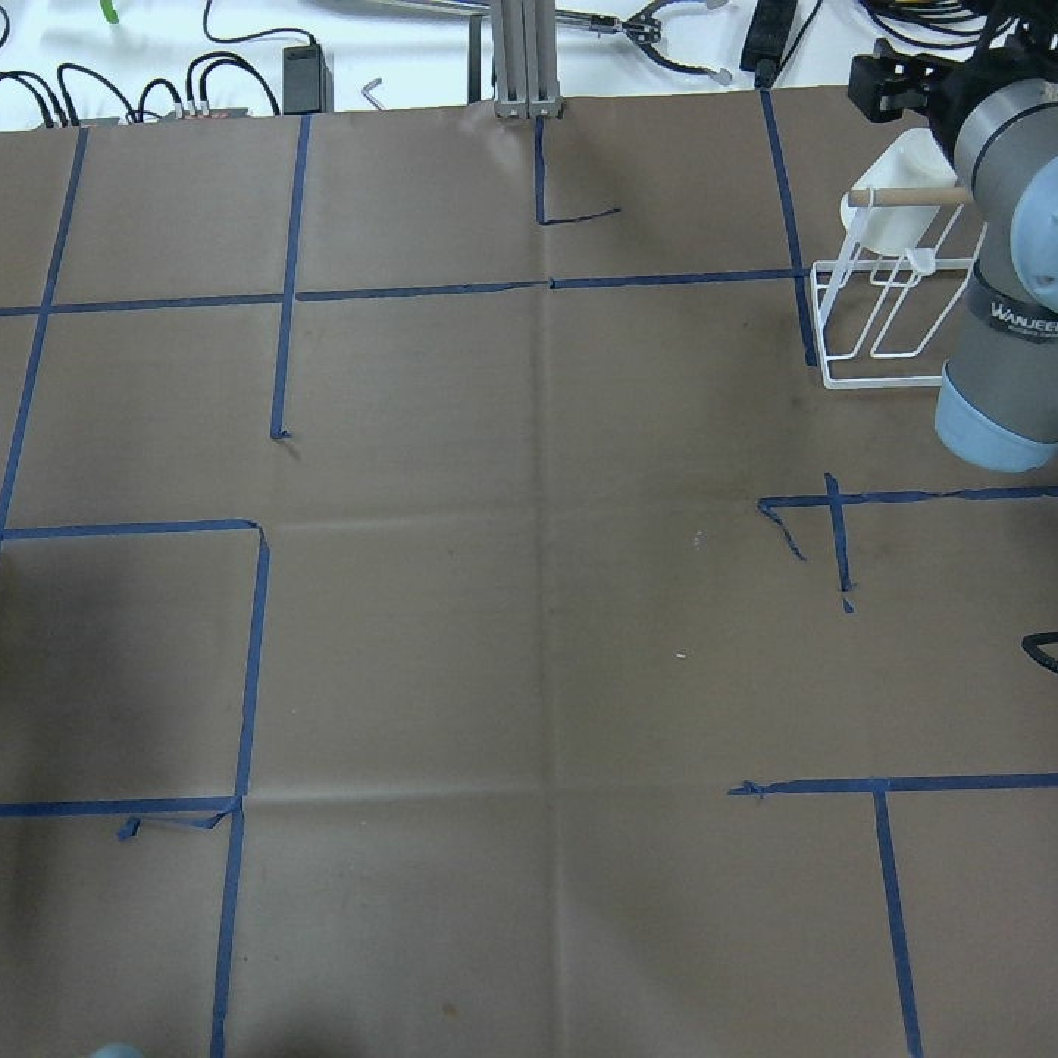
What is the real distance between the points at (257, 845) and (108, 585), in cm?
26.4
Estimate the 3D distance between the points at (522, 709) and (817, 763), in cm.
23.1
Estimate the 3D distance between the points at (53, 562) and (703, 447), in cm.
57.7
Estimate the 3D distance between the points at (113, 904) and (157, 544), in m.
0.297
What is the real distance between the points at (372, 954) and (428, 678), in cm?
20.9
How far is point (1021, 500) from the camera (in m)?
0.865
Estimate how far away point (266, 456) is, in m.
0.921
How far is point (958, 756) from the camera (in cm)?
77.8
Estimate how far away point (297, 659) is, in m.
0.842
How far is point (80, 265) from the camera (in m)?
1.028
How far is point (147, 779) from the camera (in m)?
0.806
